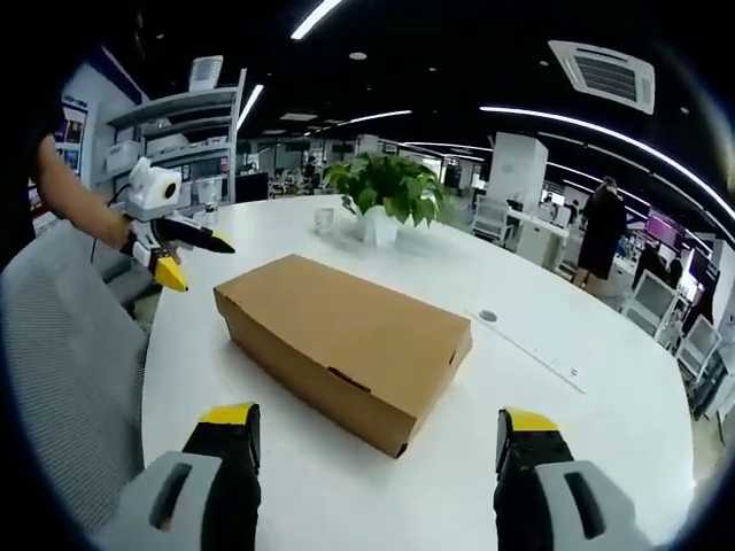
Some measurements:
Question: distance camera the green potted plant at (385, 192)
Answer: 64.6 cm

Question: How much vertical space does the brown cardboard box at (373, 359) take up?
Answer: 9.2 cm

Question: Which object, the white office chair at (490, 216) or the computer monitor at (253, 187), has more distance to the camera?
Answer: the white office chair

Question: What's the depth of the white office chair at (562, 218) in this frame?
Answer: 382.3 cm

